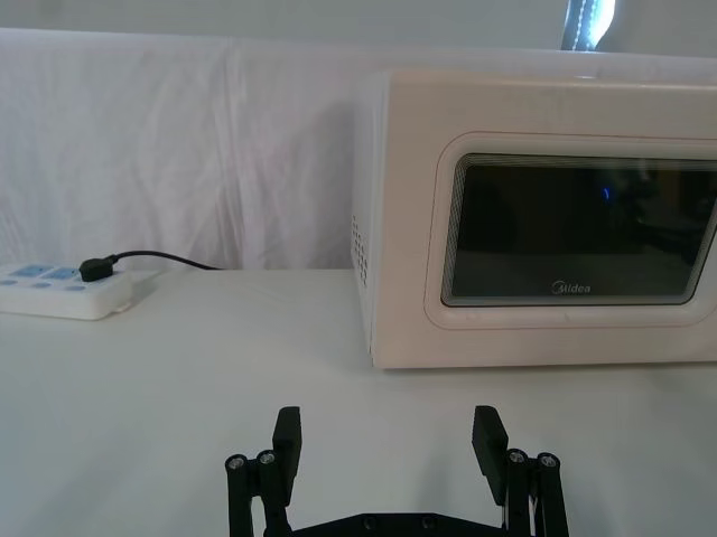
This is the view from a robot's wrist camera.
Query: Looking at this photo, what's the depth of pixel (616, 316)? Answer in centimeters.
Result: ~38.9 centimeters
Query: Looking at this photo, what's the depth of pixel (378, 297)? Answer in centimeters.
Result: ~35.5 centimeters
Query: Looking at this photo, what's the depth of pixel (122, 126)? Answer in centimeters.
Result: ~60.8 centimeters
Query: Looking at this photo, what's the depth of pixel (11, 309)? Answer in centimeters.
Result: ~47.9 centimeters
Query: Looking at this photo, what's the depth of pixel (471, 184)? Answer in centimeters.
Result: ~33.0 centimeters
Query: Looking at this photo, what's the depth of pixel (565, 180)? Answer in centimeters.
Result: ~33.8 centimeters
